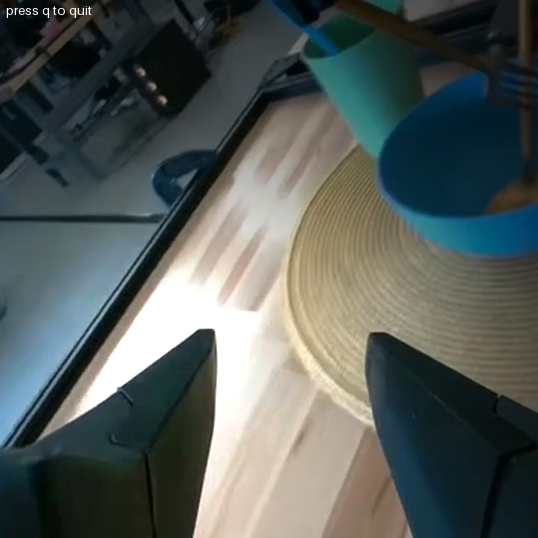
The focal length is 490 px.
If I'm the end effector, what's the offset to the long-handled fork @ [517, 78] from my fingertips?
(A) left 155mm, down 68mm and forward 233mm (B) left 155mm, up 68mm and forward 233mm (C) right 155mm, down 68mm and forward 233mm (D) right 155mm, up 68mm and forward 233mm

D

